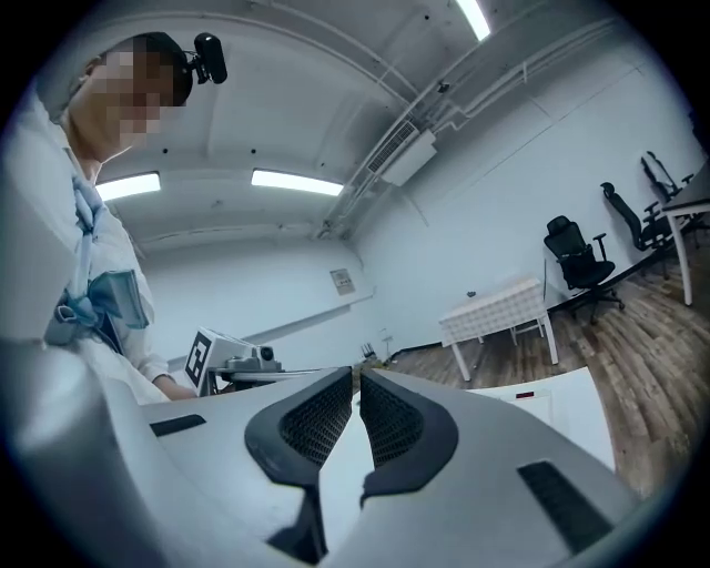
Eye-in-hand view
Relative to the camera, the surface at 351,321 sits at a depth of 315.2 centimetres.
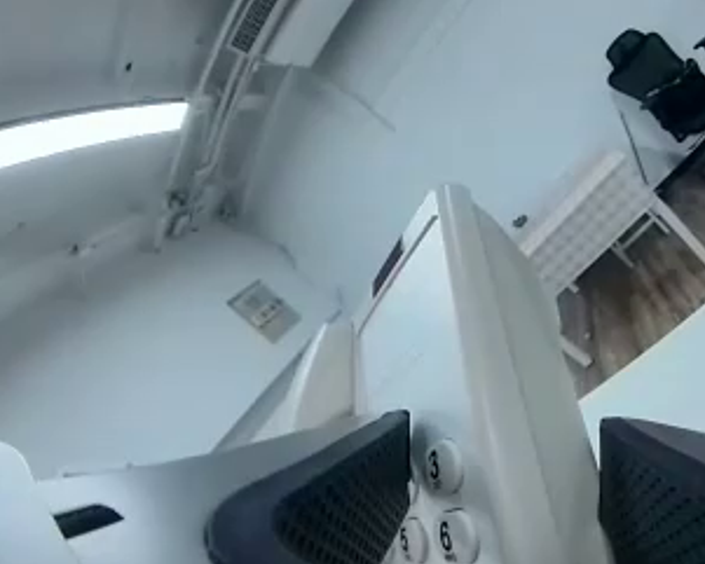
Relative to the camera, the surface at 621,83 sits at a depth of 162.7 centimetres.
